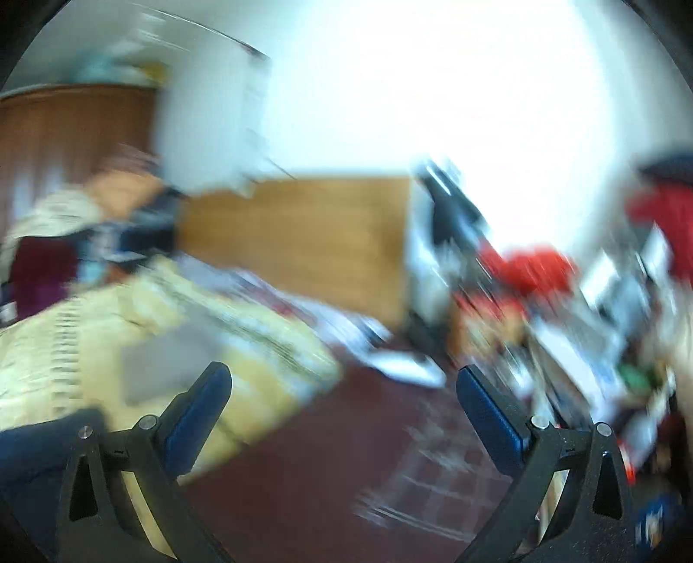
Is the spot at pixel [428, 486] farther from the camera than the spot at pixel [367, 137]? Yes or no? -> no
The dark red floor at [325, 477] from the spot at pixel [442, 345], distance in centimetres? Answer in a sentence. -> The straight-line distance between the dark red floor at [325, 477] and the spot at pixel [442, 345] is 45.3 cm.
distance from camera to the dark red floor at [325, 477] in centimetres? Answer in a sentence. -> From the viewpoint of this photo, the dark red floor at [325, 477] is 26.9 cm away.
